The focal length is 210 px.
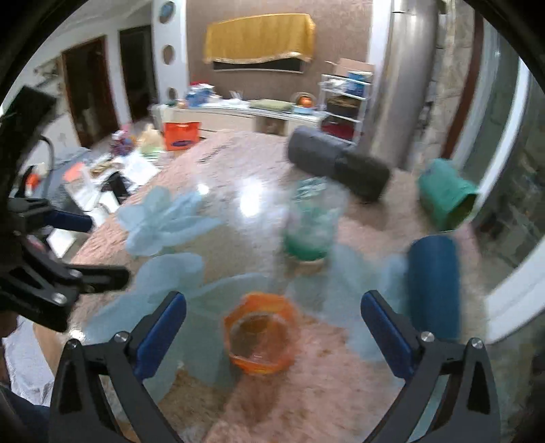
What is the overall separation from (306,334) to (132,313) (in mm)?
208

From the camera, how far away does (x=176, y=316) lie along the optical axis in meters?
0.10

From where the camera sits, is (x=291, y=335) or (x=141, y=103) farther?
(x=141, y=103)

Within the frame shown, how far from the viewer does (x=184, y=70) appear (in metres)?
1.89

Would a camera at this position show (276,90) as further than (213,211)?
Yes

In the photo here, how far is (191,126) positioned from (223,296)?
821mm

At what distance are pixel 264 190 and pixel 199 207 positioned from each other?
0.11 meters

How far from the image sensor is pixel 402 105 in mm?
1025

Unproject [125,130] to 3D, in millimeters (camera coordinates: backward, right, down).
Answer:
(-1013, -1002, -680)

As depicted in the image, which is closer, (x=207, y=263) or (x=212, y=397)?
(x=212, y=397)

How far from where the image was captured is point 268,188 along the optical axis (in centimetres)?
35.6

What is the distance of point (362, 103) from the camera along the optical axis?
3.825 ft

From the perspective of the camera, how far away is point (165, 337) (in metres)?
0.08

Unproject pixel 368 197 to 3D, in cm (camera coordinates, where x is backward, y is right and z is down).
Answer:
(-30.1, 14.5, -5.4)

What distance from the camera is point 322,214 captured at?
0.20 meters

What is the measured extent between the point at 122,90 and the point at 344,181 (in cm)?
392.1

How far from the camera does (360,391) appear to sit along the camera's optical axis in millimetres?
155

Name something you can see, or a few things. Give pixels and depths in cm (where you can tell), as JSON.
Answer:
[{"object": "blue cup", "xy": [434, 286], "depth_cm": 16.8}, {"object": "green-based glass jar", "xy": [312, 222]}, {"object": "dark roll", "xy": [337, 167], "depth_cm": 30.4}]
